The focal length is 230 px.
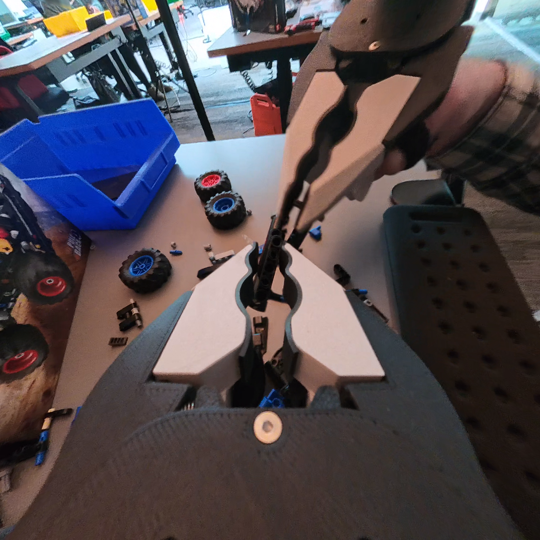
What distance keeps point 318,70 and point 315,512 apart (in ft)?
0.68

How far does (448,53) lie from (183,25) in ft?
19.17

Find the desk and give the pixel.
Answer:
[349,239]

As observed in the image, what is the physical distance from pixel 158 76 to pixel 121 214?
2.86 m

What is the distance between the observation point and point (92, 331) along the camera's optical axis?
0.26 m

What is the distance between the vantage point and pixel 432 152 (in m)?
0.20

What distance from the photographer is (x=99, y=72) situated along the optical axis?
2.33 metres

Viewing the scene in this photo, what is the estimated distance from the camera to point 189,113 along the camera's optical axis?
8.124 feet

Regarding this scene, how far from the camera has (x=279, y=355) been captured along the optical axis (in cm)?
20.6

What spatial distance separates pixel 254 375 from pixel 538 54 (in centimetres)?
350.5

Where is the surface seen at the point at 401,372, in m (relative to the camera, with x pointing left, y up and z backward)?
(-0.037, -0.029, -0.064)

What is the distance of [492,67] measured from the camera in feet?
0.54

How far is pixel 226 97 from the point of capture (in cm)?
254.7

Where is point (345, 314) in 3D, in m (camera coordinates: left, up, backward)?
(-0.028, -0.016, -0.083)

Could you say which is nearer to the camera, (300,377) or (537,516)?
(300,377)

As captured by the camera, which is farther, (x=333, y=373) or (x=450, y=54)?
(x=450, y=54)

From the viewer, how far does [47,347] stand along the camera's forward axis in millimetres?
232

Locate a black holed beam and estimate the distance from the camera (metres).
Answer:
[270, 263], 0.132 metres

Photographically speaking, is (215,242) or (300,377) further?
(215,242)
